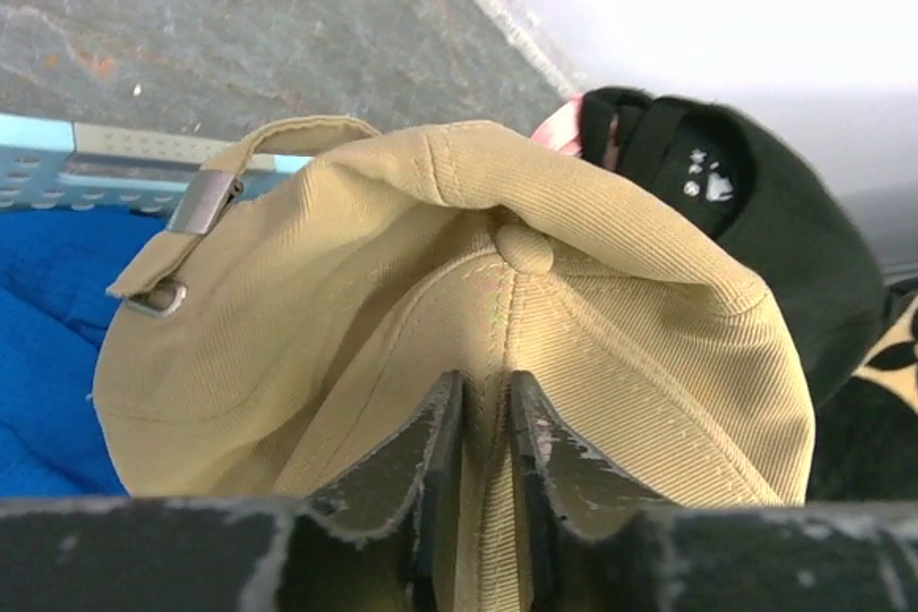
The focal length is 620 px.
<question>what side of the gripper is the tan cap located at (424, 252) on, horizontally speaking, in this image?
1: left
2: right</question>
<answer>1</answer>
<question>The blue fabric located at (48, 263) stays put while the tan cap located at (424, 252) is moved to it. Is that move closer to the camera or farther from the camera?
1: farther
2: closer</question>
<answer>1</answer>
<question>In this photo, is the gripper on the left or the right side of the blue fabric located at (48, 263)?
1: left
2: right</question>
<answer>2</answer>
